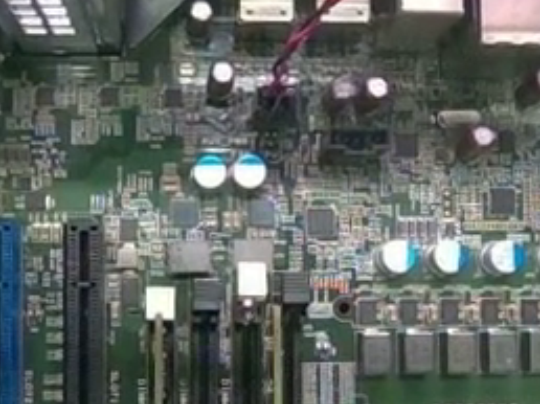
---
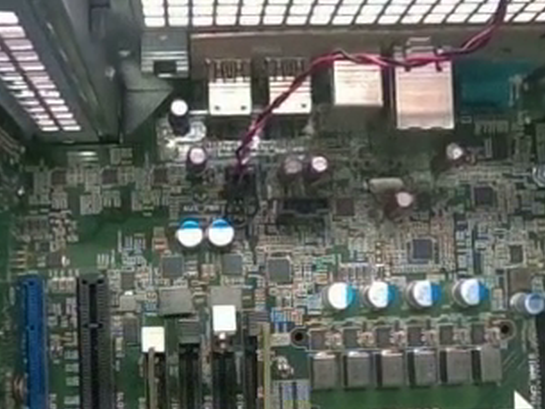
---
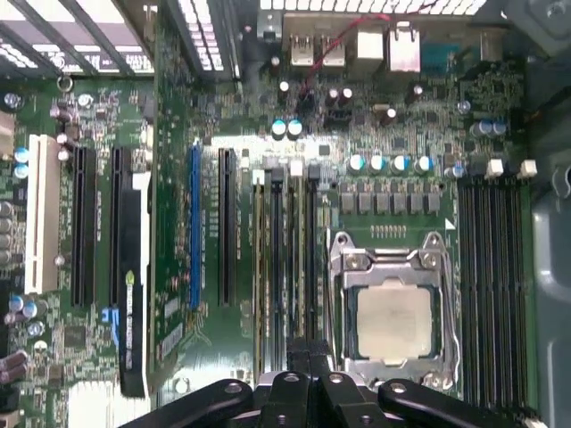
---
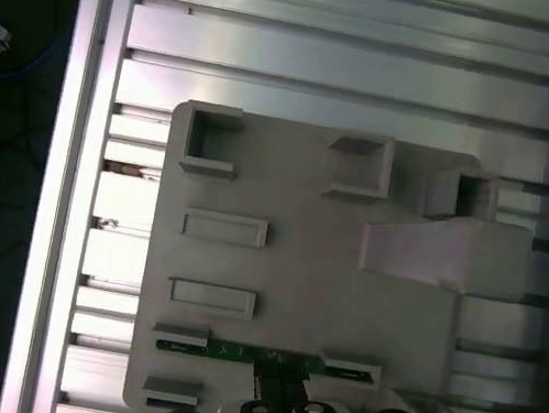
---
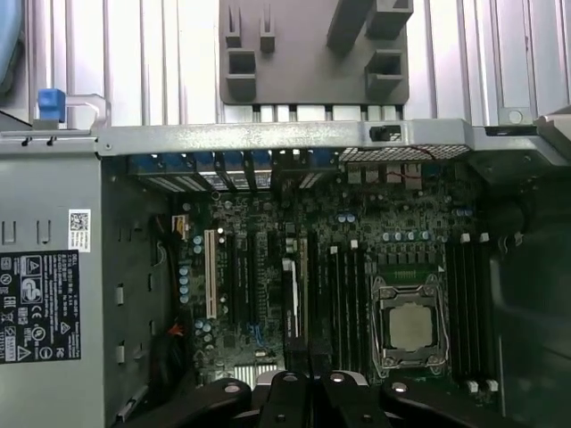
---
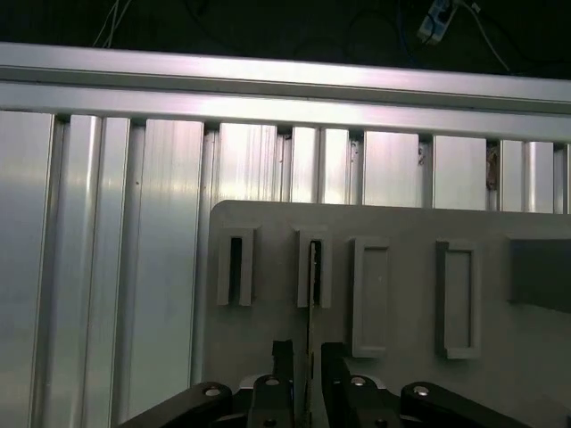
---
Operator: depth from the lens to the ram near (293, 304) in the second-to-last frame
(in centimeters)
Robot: About 28.7 centimetres.
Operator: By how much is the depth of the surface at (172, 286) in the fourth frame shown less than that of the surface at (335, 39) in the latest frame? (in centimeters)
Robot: 78.1 centimetres.
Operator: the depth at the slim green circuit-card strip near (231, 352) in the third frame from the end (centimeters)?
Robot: About 27.5 centimetres.
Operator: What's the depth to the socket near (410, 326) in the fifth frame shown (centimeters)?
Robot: About 35.4 centimetres.
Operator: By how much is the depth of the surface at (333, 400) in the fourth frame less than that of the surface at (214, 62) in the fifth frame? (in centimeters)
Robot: 9.2 centimetres.
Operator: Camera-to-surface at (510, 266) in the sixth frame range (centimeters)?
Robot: About 18.9 centimetres.
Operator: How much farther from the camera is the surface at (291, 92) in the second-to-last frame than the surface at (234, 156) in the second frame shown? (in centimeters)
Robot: 15.8 centimetres.
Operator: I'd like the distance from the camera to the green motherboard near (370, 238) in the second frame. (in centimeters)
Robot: About 22.8 centimetres.
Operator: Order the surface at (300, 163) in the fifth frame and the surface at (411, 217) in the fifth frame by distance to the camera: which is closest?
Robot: The surface at (300, 163) in the fifth frame.
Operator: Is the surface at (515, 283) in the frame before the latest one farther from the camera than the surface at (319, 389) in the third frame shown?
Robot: Yes.
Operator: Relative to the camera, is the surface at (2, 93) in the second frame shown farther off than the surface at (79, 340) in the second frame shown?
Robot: No.
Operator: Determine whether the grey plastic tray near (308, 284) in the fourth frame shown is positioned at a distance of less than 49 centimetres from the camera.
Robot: Yes.
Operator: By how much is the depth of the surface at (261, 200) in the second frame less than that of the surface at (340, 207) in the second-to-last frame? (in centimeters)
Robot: 14.0 centimetres.
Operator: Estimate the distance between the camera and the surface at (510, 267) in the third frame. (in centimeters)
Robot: About 21.2 centimetres.
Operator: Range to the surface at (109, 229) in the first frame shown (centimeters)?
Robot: About 20.2 centimetres.
